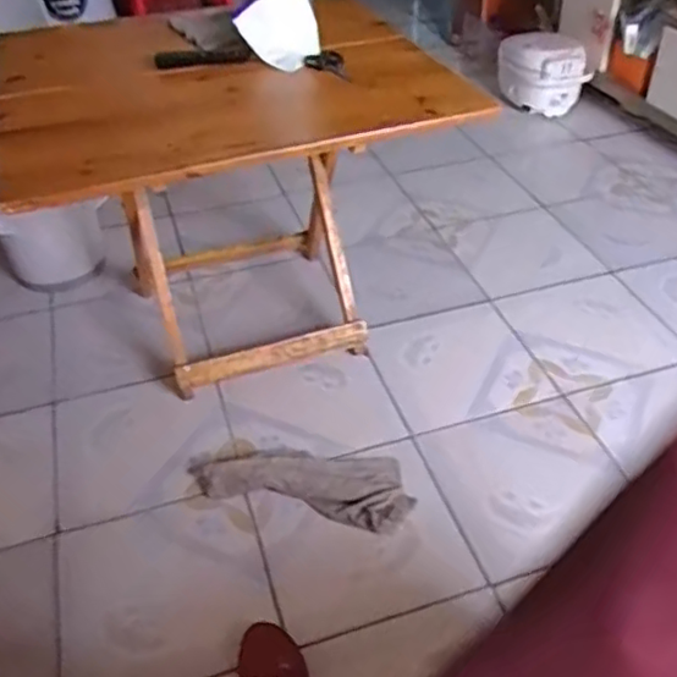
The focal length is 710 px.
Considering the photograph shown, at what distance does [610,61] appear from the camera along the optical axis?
196.2 centimetres

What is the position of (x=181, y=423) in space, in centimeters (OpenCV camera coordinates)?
(-27.4, 14.8, 124.1)

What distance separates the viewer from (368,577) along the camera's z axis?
3.380ft

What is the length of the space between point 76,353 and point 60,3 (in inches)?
59.34

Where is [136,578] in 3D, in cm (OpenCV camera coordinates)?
(-30.0, 35.7, 105.7)

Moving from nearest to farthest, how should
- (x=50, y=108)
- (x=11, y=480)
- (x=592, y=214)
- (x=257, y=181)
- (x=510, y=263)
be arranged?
(x=50, y=108)
(x=11, y=480)
(x=510, y=263)
(x=592, y=214)
(x=257, y=181)

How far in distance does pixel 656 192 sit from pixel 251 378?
3.748ft

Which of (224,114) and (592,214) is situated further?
(592,214)

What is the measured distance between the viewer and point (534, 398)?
1.277 metres

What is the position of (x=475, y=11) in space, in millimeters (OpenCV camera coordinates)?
(474, -1127, 2458)

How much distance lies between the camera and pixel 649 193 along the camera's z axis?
1759 millimetres

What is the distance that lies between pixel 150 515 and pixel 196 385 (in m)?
0.243

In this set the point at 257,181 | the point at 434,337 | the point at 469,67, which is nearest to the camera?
the point at 434,337

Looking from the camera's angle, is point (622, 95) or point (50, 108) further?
point (622, 95)

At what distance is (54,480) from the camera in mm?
1189

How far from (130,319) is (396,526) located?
0.709m

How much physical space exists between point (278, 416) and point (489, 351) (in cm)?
41.9

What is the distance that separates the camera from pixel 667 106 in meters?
1.792

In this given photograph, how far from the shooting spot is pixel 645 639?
0.316 meters

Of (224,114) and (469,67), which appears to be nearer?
(224,114)

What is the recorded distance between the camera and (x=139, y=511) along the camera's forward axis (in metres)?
1.116

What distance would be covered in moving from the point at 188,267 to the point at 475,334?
2.032ft

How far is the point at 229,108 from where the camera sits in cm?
106.7
